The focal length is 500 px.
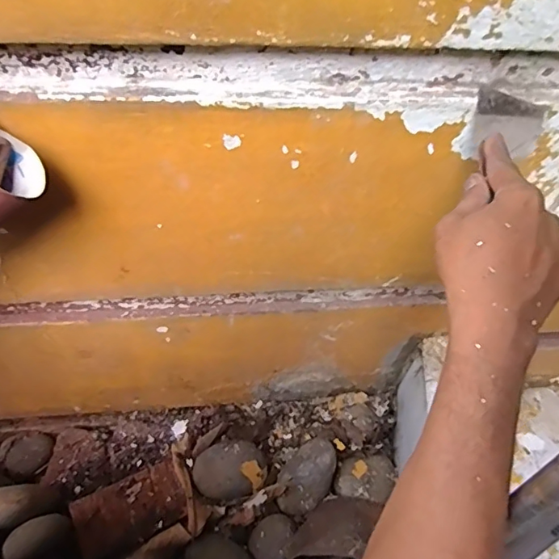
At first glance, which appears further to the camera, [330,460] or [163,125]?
[330,460]

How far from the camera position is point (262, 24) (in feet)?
1.190

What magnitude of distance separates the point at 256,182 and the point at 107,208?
145 millimetres

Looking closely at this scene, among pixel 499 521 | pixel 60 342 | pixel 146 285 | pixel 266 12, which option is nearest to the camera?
pixel 499 521

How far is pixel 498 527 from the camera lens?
299 millimetres

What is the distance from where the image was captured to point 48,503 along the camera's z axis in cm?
67.1

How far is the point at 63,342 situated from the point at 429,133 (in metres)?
0.497

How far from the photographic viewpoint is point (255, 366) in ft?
2.460

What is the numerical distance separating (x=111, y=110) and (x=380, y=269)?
1.140ft

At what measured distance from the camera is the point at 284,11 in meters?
0.358

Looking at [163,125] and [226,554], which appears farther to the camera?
[226,554]

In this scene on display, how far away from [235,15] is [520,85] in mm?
259

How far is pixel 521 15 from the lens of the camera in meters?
0.382

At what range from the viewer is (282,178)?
477mm

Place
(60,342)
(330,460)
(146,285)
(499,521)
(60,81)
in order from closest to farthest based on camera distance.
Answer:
(499,521) → (60,81) → (146,285) → (60,342) → (330,460)

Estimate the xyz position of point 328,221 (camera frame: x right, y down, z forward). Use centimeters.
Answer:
(5.1, -6.0, 52.9)

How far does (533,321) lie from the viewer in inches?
12.80

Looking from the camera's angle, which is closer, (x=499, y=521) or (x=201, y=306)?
(x=499, y=521)

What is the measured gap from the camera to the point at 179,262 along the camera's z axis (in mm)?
549

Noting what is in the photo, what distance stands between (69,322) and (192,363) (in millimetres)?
182

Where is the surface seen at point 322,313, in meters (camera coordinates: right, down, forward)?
(0.057, 0.045, 0.663)

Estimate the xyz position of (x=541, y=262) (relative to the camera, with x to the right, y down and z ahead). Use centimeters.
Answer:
(17.0, -1.1, 33.2)

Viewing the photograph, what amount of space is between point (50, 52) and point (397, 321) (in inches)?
20.51
